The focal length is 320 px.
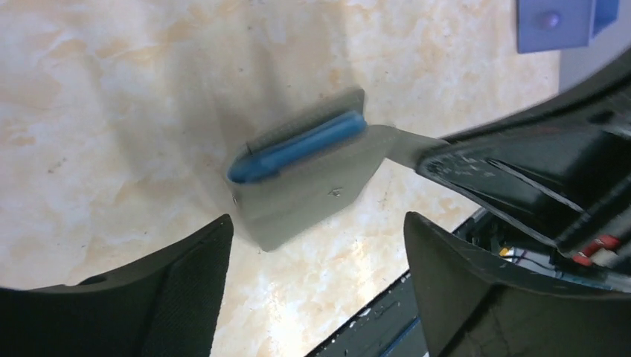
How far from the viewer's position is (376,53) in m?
0.266

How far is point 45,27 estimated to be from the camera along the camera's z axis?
0.138 meters

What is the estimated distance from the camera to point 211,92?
186 millimetres

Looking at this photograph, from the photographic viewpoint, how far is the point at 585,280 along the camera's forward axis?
1.205 ft

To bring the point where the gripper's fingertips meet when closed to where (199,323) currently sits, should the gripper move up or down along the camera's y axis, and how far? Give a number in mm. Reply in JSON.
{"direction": "down", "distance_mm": 28}

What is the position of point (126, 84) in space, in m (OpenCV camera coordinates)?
(-0.097, -0.047, 0.159)

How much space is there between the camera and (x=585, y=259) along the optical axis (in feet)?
0.509

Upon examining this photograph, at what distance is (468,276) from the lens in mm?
84

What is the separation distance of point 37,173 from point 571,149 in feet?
0.803

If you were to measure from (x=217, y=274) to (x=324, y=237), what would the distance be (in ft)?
0.467

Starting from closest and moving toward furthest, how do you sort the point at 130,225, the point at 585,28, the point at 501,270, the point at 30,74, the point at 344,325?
the point at 501,270
the point at 30,74
the point at 130,225
the point at 344,325
the point at 585,28

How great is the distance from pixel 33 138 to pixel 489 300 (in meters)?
0.185

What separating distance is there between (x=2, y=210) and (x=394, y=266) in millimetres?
292

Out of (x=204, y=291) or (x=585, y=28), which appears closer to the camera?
(x=204, y=291)

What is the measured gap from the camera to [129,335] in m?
0.066

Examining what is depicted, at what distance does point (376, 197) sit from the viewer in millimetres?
292

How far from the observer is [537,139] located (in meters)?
0.148

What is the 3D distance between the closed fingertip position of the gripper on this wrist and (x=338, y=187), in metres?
0.034

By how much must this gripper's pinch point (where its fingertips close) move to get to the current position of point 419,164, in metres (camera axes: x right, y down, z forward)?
(0.053, -0.027, 0.024)

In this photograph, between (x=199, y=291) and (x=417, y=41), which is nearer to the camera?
(x=199, y=291)

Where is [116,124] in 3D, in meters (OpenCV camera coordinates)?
(-0.102, -0.027, 0.159)

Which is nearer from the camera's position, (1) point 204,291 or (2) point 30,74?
(1) point 204,291

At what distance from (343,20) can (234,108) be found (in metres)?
0.112

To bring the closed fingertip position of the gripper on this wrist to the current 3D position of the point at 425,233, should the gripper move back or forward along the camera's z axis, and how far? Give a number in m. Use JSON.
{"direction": "back", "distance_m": 0.032}

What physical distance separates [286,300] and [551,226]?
0.586 feet

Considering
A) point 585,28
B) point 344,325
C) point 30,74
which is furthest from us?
point 585,28

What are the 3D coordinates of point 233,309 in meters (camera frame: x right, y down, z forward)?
(-0.059, 0.088, 0.215)
